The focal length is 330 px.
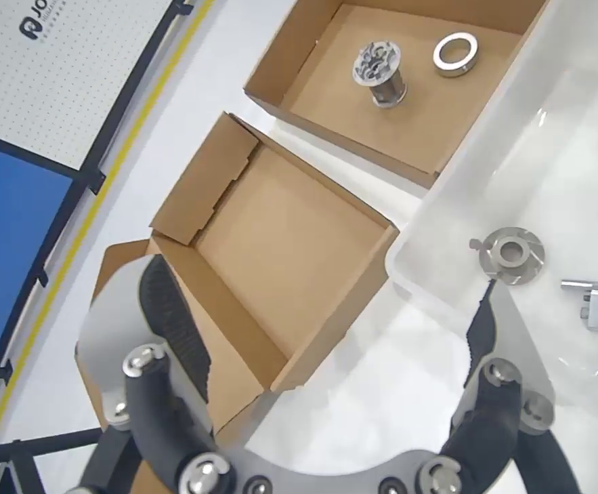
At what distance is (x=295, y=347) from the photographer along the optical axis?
1.267 ft

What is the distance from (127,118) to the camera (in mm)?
2023

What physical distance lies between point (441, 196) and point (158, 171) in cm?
167.0

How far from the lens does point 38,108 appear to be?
5.744ft

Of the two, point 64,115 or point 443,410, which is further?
point 64,115

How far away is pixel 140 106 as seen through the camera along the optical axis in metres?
1.97

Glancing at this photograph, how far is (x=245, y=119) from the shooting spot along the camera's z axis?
0.56 metres

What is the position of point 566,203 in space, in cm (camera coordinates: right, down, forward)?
(25.0, -4.1, 28.9)

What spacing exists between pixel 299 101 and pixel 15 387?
2.70 metres

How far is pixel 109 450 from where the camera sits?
0.08 meters

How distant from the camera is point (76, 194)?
79.17 inches

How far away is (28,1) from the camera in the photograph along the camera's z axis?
5.094 feet

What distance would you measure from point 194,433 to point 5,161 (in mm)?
2327

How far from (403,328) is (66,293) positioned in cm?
221.0

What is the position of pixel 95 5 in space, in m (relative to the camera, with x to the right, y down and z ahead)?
(-1.081, -1.277, 1.724)

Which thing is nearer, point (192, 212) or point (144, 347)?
point (144, 347)

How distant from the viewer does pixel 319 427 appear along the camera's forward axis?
0.35 m

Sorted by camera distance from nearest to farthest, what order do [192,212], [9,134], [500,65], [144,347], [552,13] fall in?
[144,347], [552,13], [500,65], [192,212], [9,134]

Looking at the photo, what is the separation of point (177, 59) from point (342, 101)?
179.5 centimetres

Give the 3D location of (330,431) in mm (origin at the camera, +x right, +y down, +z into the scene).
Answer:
(35, 203, 340)

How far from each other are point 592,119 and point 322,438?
426 millimetres

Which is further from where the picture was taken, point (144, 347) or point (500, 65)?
point (500, 65)

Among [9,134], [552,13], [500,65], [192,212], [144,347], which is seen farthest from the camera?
[9,134]
